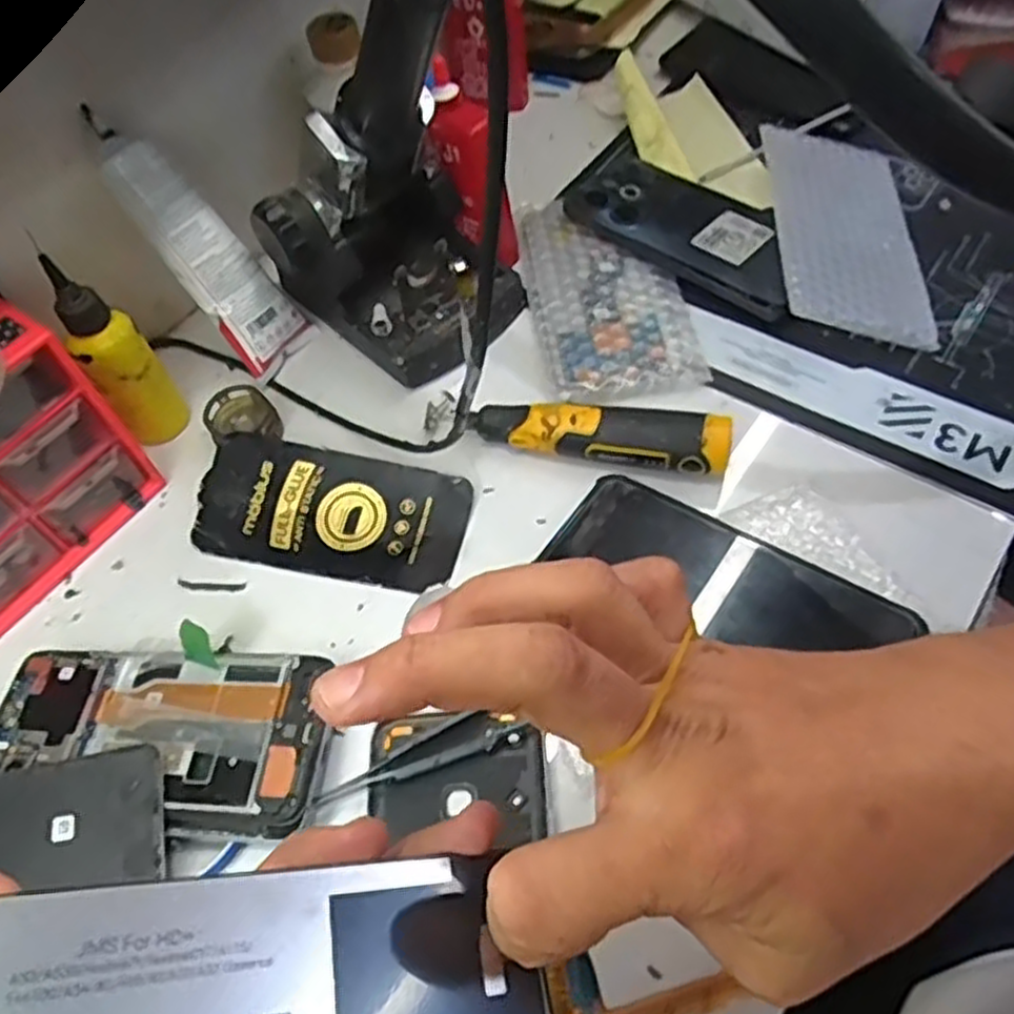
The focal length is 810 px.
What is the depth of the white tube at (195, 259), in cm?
46.2
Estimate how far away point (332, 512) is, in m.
0.42
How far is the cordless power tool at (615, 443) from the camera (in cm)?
43.1
